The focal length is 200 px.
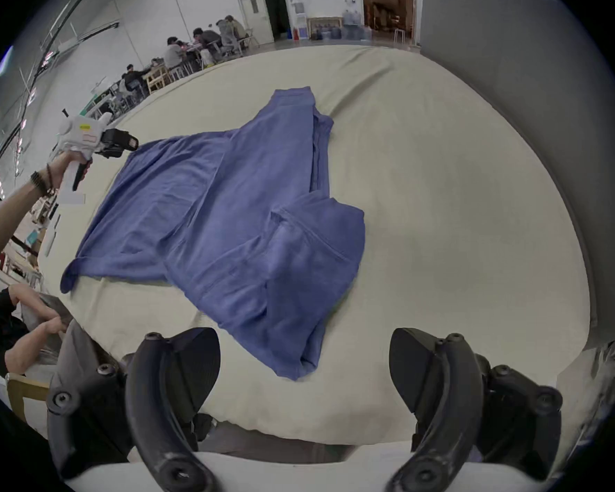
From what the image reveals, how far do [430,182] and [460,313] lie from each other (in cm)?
16.2

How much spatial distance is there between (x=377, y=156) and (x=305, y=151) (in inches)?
3.86

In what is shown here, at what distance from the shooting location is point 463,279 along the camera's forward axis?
15.8 cm

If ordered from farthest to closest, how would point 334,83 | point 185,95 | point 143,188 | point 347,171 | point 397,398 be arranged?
point 185,95
point 334,83
point 143,188
point 347,171
point 397,398

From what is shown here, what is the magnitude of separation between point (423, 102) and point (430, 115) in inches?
2.60

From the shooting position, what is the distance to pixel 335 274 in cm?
17.8

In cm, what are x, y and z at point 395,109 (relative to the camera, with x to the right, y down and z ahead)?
(17.4, -26.5, 29.9)

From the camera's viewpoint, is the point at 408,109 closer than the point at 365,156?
No

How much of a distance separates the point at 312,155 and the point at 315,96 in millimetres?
227

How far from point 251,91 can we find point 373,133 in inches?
14.79

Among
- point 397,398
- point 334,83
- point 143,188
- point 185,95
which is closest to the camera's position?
point 397,398

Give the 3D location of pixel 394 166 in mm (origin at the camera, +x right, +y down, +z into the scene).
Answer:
(114, -104, 229)

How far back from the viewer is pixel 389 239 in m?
0.186

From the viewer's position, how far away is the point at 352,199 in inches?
8.35

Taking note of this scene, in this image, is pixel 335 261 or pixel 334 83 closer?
pixel 335 261

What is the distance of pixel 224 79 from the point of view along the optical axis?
0.548 meters

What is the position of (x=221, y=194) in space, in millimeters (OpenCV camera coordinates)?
(-113, -67, 237)

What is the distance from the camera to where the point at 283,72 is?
47.2 centimetres

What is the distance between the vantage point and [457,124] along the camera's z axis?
27.2cm

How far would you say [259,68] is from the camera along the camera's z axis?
0.544 m

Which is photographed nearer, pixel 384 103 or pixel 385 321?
pixel 385 321

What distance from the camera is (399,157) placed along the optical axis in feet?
0.774

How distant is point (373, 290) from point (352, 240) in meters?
0.052
